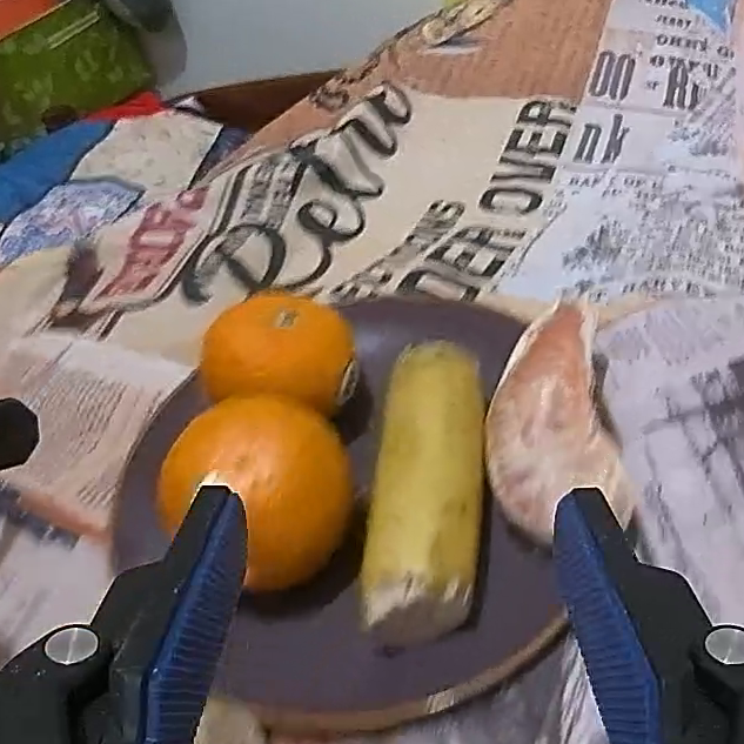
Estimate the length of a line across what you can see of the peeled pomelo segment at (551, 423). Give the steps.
Physical size ≈ 4.0 cm
Edges: (485, 438), (599, 413)
Apparent size = sqrt((599 - 485)^2 + (438 - 413)^2) = 117 px
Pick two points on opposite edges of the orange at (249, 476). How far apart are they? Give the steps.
Physical size ≈ 6.4 cm
Edges: (184, 429), (339, 542)
Apparent size = sqrt((339 - 184)^2 + (542 - 429)^2) = 192 px
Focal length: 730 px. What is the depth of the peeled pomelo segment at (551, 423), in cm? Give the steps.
Distance = focal length * physical size / apparent size = 730 * 4.0 / 117 = 25.0 cm
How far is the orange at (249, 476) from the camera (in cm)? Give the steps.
Distance = focal length * physical size / apparent size = 730 * 6.4 / 192 = 24.3 cm
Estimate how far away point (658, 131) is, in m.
0.477
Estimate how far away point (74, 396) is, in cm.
33.6
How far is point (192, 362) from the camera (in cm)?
34.4
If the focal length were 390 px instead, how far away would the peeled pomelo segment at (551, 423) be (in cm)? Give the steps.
Distance = focal length * physical size / apparent size = 390 * 4.0 / 117 = 13.3 cm
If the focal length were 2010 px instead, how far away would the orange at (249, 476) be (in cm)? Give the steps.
Distance = focal length * physical size / apparent size = 2010 * 6.4 / 192 = 67.0 cm
